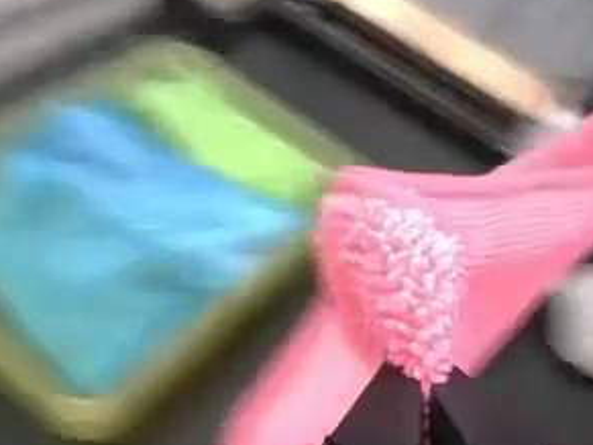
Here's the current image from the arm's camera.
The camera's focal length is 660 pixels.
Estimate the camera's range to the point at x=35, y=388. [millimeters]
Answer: Its depth is about 373 millimeters.
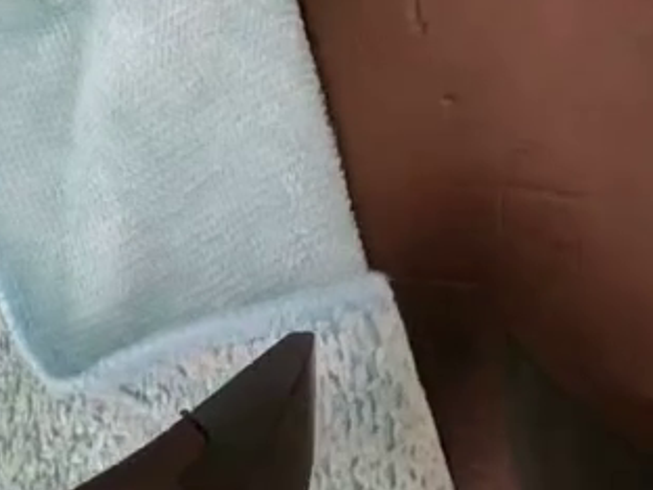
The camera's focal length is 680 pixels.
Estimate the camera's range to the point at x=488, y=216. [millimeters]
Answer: Its depth is about 128 millimeters.
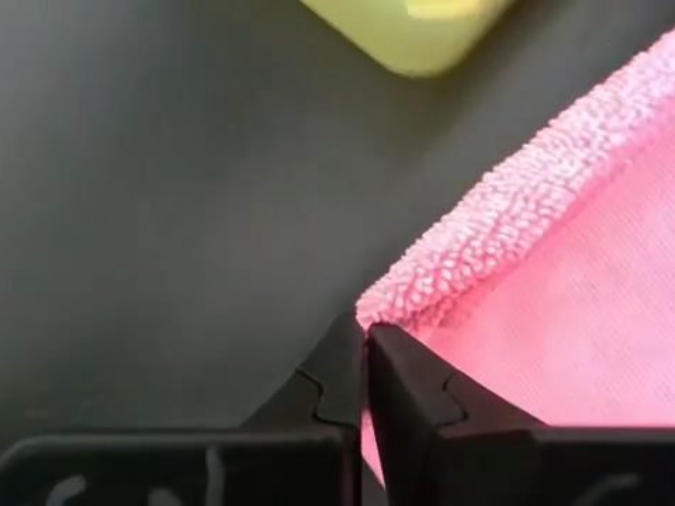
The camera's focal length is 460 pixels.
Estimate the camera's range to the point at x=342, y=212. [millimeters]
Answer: Its depth is about 154 millimeters.
